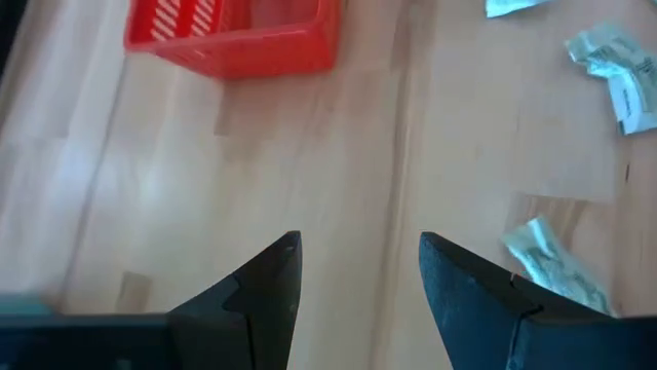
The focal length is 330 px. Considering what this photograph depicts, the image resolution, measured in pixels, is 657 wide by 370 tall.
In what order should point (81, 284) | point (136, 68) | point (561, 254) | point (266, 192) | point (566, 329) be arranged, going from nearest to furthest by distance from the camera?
point (566, 329) → point (561, 254) → point (266, 192) → point (81, 284) → point (136, 68)

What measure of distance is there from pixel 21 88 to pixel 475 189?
1.181 ft

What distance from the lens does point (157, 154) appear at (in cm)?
22.4

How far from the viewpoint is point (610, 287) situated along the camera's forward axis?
0.143 meters

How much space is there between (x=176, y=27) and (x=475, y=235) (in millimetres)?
207

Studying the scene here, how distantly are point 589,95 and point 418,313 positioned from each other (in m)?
0.135

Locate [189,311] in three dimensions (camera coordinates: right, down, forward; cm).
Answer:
(-2.5, 2.1, 5.7)

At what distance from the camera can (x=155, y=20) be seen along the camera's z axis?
0.187 m

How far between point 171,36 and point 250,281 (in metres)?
0.184

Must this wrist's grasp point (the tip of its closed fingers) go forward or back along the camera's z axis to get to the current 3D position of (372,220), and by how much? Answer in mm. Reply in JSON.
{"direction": "forward", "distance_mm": 67}

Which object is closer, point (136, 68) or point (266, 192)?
point (266, 192)

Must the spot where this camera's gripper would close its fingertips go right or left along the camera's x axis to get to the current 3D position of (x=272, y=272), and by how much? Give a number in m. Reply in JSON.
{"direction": "left", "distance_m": 0.023}

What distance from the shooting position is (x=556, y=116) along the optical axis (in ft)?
0.531

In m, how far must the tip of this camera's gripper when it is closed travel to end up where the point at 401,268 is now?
0.067

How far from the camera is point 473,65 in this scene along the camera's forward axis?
0.583 feet

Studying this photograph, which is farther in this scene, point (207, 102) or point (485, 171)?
point (207, 102)

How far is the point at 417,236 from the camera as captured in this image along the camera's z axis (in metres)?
0.169

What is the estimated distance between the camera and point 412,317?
0.162m

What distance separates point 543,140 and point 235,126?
173 millimetres

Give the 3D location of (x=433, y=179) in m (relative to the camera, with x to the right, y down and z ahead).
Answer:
(0.053, -0.005, 0.172)

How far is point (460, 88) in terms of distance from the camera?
0.177 meters

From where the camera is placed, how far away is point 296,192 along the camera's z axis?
0.192m

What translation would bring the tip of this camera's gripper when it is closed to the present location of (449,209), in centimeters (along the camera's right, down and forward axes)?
(4.9, -0.8, 5.8)

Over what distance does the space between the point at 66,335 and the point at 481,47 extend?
0.664 feet

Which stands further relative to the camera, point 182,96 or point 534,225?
point 182,96

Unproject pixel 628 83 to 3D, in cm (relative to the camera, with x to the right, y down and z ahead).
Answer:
(13.4, -4.7, 14.8)

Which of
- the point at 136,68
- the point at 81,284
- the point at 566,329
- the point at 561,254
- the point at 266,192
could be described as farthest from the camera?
the point at 136,68
